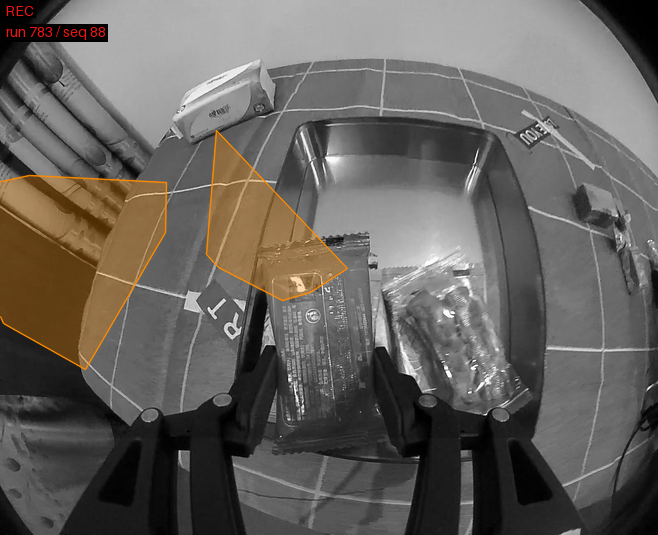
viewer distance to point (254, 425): 7.1cm
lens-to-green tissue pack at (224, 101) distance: 24.3cm
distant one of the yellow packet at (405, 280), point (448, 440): the yellow packet at (405, 280)
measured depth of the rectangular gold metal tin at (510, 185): 14.3cm
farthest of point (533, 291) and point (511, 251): point (511, 251)
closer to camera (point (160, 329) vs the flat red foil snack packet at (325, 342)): the flat red foil snack packet at (325, 342)
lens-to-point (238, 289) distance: 19.9cm
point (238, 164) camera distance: 25.2cm
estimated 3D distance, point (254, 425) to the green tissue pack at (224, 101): 34.6cm
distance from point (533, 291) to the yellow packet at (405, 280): 8.8cm
